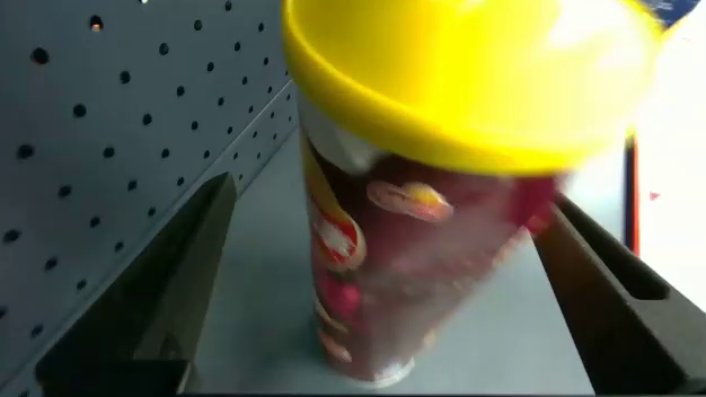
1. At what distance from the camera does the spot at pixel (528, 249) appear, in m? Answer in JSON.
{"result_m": 0.269}
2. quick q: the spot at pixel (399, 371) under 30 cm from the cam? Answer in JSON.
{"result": true}
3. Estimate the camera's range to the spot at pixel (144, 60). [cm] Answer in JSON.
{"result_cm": 17.4}
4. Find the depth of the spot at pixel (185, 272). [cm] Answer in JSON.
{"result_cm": 8.6}
